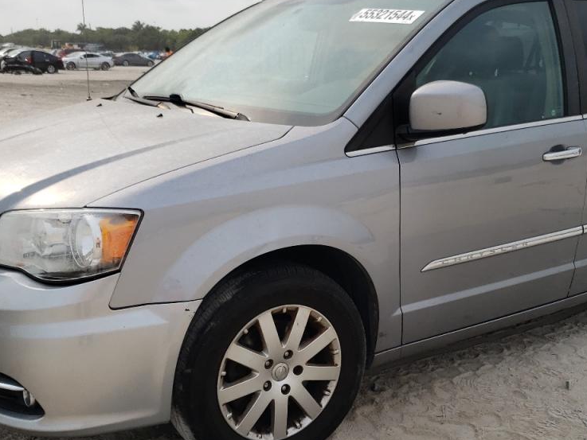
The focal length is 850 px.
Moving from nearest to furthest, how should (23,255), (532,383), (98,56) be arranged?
1. (23,255)
2. (532,383)
3. (98,56)

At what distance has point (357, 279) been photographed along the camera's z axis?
129 inches

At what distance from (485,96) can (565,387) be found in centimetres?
142

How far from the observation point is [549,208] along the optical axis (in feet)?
12.4

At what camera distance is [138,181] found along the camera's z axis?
2832mm

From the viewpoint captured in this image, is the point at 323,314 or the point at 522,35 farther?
the point at 522,35

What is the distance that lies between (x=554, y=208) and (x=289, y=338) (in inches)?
59.6

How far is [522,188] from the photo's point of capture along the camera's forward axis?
3.66 m

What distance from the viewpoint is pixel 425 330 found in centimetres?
353

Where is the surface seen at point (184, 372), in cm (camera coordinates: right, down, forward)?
(-36, 51, 284)

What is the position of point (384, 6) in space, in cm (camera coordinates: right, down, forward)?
(40, -94, 375)

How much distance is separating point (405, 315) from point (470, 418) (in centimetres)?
54

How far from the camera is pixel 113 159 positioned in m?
3.02

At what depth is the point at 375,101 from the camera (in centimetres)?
327

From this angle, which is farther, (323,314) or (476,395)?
(476,395)

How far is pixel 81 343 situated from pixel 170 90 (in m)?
1.64

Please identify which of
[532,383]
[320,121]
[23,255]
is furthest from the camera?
[532,383]

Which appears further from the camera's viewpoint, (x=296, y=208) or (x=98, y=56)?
(x=98, y=56)

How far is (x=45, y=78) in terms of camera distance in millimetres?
39831

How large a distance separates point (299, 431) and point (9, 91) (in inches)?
1028

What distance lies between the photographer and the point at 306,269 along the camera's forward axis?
10.1 feet

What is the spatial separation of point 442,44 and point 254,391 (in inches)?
62.9

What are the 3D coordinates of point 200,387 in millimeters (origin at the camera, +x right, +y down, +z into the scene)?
(-312, 564, 2860)
